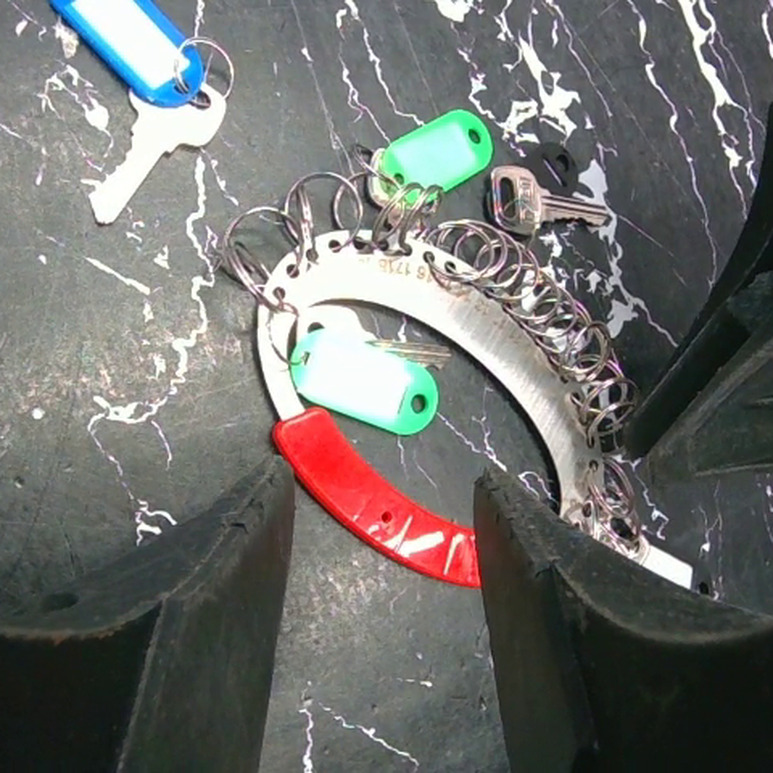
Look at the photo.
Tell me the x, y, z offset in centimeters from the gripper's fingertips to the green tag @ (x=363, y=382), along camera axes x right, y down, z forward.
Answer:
(-0.6, -2.1, 5.7)
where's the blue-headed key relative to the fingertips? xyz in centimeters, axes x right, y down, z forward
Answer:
(-7.1, -11.4, 3.9)
